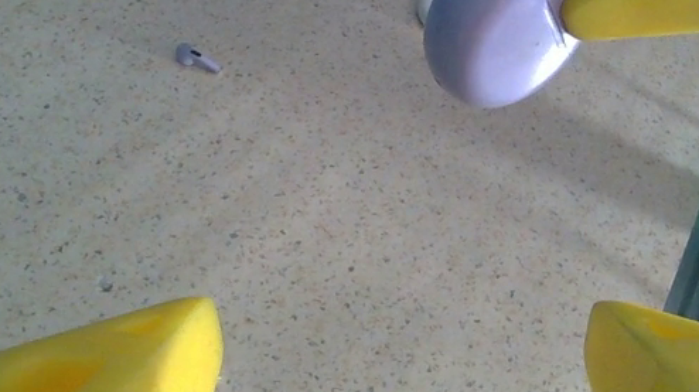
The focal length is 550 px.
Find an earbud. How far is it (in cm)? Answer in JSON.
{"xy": [197, 58], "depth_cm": 38.4}
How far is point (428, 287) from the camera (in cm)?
35.2
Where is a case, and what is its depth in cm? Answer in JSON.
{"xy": [501, 14], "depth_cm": 12.7}
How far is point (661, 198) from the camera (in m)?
0.461
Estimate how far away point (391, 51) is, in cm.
46.0
